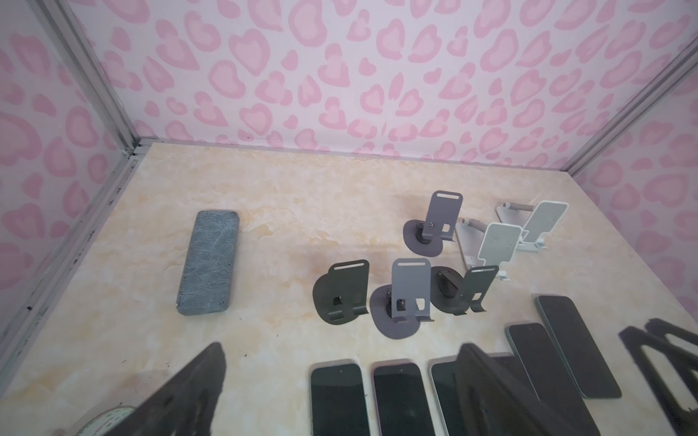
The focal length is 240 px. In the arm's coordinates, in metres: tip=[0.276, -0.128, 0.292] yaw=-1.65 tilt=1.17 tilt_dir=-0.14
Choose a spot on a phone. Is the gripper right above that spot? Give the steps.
Phone: pixel (338, 398)
Going straight down, the gripper lands at: (302, 413)
Gap right in the picture ≈ 0.045 m
Gap up in the picture ≈ 0.015 m
Picture right, in the arm's axes = (cos(yaw), sin(yaw)) = (cos(-1.65), sin(-1.65)) = (-0.079, -0.997)
Picture up, in the arm's axes = (-sin(yaw), cos(yaw)) = (0.997, -0.079)
Move = gap right · picture right + gap up · picture up = 0.045 · (-0.079, -0.997) + 0.015 · (0.997, -0.079) = (0.011, -0.046) m
Target = tip + move = (0.276, -0.128) + (0.011, -0.046) = (0.287, -0.174) m
Distance to move = √(0.011² + (-0.046)²) = 0.047 m
Lined up (within 0.02 m)? 0.047 ≥ 0.02, so no
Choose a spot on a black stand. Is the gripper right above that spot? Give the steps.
Black stand: pixel (340, 288)
Going straight down, the gripper lands at: (302, 413)
Gap right in the picture ≈ 0.036 m
Gap up in the picture ≈ 0.124 m
Picture right, in the arm's axes = (cos(yaw), sin(yaw)) = (cos(-1.65), sin(-1.65)) = (-0.079, -0.997)
Picture up, in the arm's axes = (-sin(yaw), cos(yaw)) = (0.997, -0.079)
Move = gap right · picture right + gap up · picture up = 0.036 · (-0.079, -0.997) + 0.124 · (0.997, -0.079) = (0.121, -0.046) m
Target = tip + move = (0.276, -0.128) + (0.121, -0.046) = (0.397, -0.174) m
Distance to move = √(0.121² + (-0.046)²) = 0.129 m
Lined up (within 0.02 m)? 0.129 ≥ 0.02, so no
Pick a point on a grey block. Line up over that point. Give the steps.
Grey block: pixel (207, 276)
Going straight down, the gripper lands at: (302, 413)
Gap right in the picture ≈ -0.155 m
Gap up in the picture ≈ 0.150 m
Picture right, in the arm's axes = (cos(yaw), sin(yaw)) = (cos(-1.65), sin(-1.65)) = (-0.079, -0.997)
Picture up, in the arm's axes = (-sin(yaw), cos(yaw)) = (0.997, -0.079)
Move = gap right · picture right + gap up · picture up = -0.155 · (-0.079, -0.997) + 0.150 · (0.997, -0.079) = (0.162, 0.143) m
Target = tip + move = (0.276, -0.128) + (0.162, 0.143) = (0.438, 0.015) m
Distance to move = √(0.162² + 0.143²) = 0.216 m
Lined up already (within 0.02 m)? 0.216 ≥ 0.02, so no
